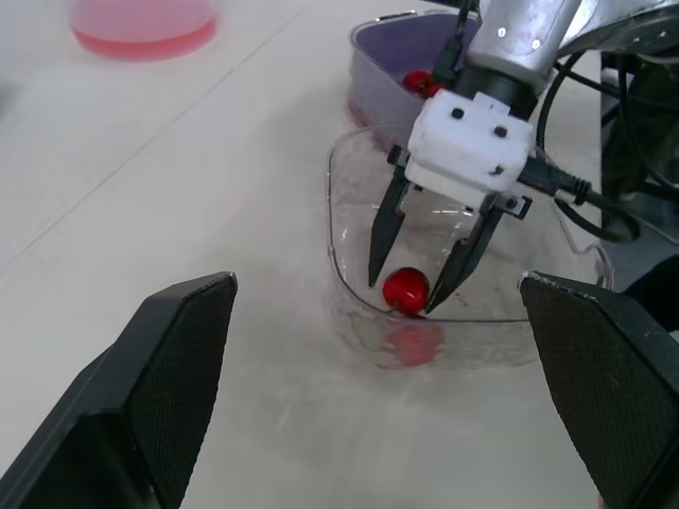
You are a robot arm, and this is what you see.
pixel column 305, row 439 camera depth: 22.0 cm
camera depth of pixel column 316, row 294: 27.5 cm
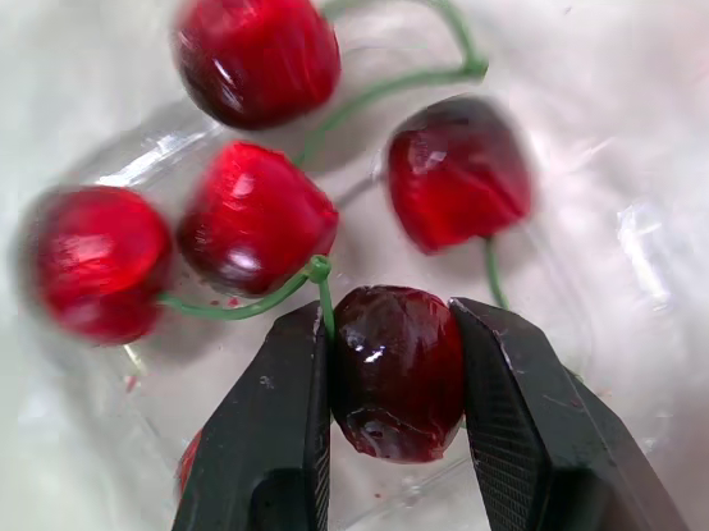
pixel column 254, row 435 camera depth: 6.2 cm
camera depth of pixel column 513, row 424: 6.6 cm
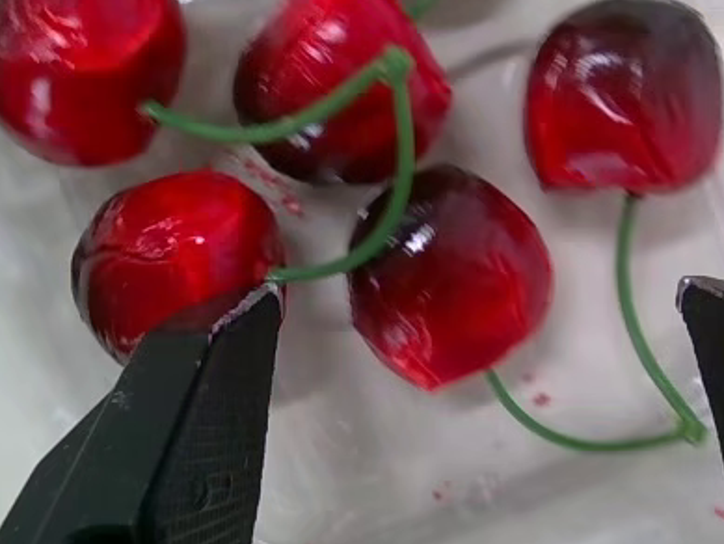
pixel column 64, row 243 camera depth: 12.7 cm
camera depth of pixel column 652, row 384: 12.3 cm
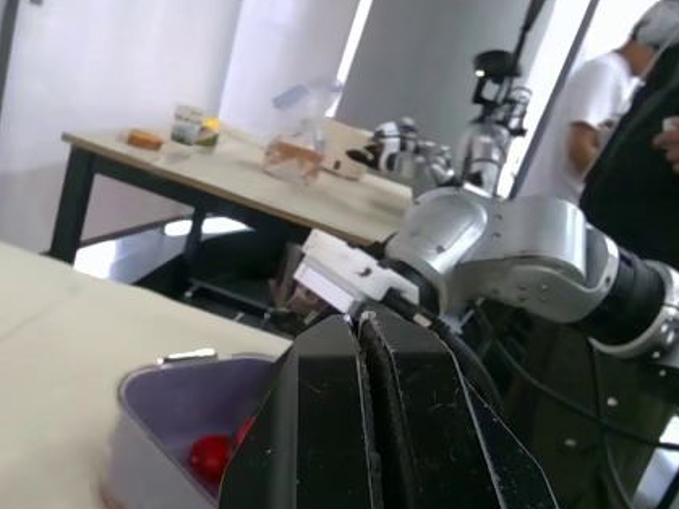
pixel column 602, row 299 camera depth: 36.0 cm
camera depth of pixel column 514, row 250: 35.3 cm
